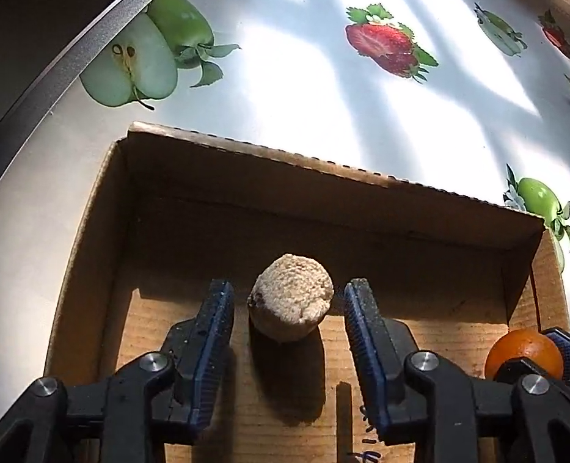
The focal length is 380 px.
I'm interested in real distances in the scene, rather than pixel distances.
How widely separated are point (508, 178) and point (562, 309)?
0.106 m

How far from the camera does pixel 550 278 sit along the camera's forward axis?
0.494 ft

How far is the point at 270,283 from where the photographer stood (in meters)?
0.117

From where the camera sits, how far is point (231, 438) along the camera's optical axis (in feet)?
0.396

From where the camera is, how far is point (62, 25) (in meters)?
1.070

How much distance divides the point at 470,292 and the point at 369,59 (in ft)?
0.525

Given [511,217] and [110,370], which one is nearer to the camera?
[110,370]

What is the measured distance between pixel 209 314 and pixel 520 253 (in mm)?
161

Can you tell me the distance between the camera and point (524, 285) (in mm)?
164

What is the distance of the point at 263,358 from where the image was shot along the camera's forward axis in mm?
135

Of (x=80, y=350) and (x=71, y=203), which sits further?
(x=71, y=203)

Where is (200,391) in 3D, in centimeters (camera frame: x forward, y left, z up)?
(7.6, 1.8, -3.5)

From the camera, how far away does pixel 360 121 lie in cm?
20.0

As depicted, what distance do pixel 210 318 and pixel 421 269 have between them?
0.347 ft

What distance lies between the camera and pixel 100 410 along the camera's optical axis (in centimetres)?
6.8

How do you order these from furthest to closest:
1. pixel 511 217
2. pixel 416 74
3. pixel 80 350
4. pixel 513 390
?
pixel 416 74, pixel 511 217, pixel 80 350, pixel 513 390

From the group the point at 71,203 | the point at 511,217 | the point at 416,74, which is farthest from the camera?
the point at 416,74

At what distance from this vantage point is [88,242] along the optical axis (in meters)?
0.107

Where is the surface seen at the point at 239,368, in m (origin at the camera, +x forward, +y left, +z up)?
(0.132, 0.017, -0.051)

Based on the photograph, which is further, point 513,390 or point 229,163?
point 229,163

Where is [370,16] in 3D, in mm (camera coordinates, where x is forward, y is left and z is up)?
(251, -67, 164)

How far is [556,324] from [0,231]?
9.37 inches

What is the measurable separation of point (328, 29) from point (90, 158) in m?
0.181
